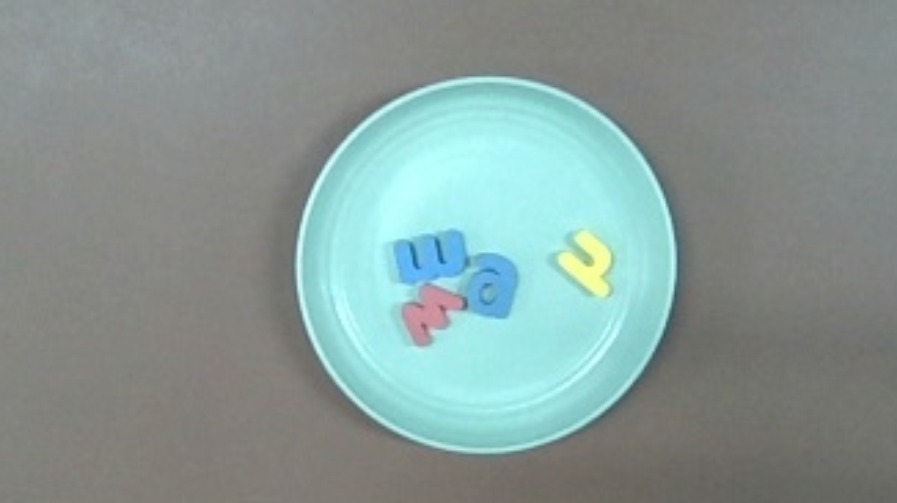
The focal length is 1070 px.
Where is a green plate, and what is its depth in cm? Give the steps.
Location: (510, 163)
Endpoints: (298, 265), (675, 265)
Span in pixels = 675 − 298 = 377 px
Physical span ≈ 19.8 cm
Depth = focal length × physical span / span in pixels = 1070 × 19.8 / 377 = 56.2 cm
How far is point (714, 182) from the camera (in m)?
0.577
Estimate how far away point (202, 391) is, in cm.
60.2
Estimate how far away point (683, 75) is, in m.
0.567
